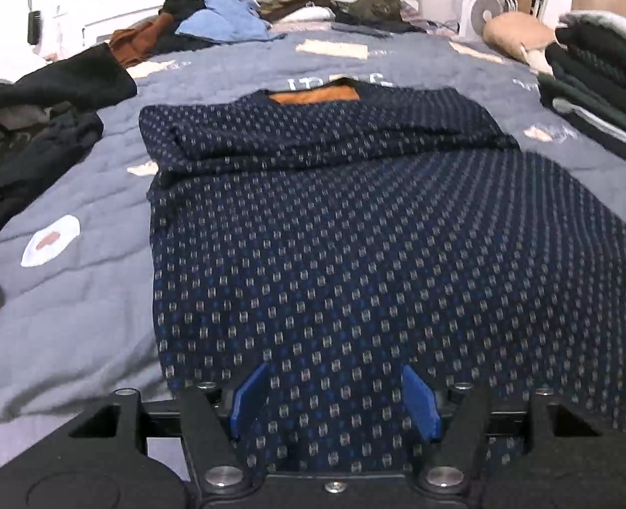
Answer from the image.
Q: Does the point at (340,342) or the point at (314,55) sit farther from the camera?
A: the point at (314,55)
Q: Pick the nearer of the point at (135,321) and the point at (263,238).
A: the point at (135,321)
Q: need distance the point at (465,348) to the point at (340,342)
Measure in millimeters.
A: about 80 mm
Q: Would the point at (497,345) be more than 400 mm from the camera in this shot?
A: no
